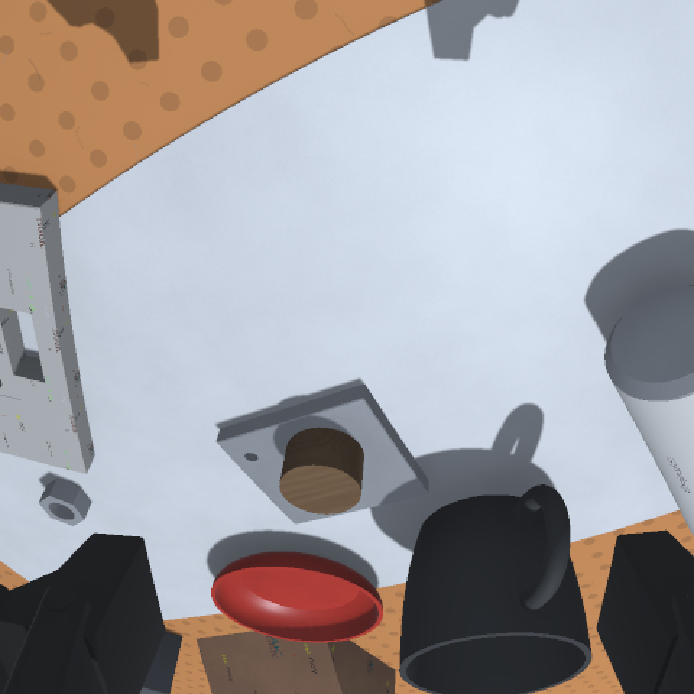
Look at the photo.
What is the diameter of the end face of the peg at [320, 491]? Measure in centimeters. 3.5
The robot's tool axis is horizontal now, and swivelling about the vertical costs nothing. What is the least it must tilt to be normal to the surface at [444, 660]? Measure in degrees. 2
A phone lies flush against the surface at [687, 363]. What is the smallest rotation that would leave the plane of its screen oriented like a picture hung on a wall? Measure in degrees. 0
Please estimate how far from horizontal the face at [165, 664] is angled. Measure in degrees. 90
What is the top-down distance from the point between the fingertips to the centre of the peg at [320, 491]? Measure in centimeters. 12.3
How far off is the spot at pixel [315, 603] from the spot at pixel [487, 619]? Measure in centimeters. 17.8
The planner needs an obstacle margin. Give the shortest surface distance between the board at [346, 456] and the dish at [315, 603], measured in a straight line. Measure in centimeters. 2.8
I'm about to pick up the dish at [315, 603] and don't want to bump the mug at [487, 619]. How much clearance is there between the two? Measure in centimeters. 3.0
